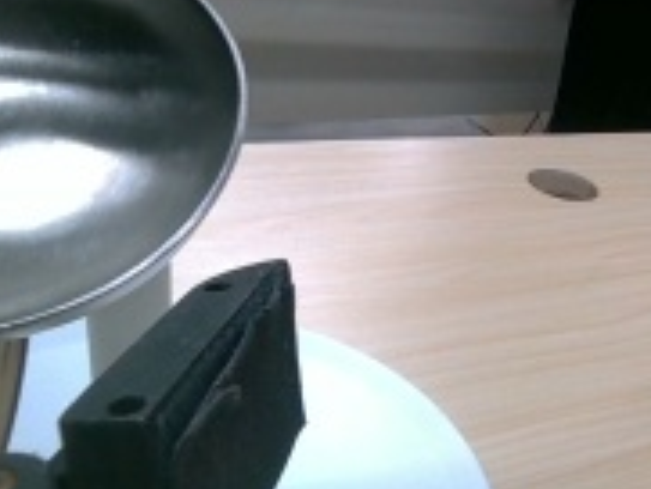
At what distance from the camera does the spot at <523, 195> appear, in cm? Looks like 48.2 cm.
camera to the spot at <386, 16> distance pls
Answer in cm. Depth: 161.8 cm.
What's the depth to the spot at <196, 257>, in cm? Around 38.7 cm.
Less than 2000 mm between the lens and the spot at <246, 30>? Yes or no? yes
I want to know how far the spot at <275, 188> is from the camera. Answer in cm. It's 45.8 cm away.
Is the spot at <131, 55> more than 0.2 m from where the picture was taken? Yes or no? no
